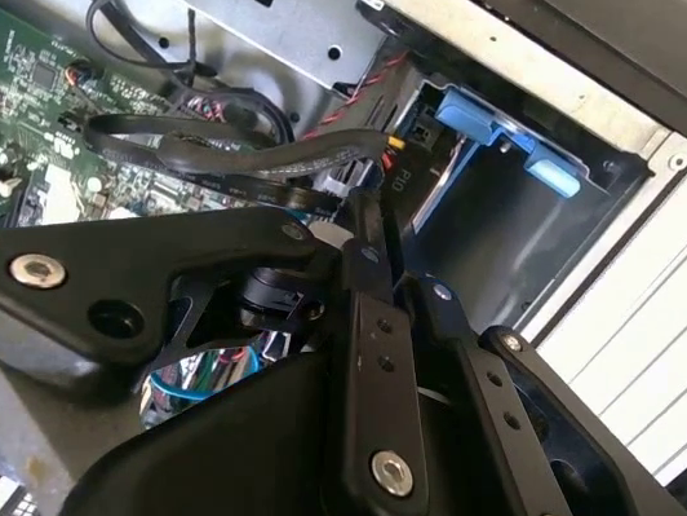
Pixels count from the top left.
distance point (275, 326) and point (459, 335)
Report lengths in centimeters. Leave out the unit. 4.0
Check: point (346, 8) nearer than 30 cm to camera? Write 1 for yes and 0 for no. 1
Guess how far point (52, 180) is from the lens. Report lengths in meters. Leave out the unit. 0.308
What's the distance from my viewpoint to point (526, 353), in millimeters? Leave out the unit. 117
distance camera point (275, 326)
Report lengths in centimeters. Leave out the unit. 11.0
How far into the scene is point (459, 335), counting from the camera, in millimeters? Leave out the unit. 112
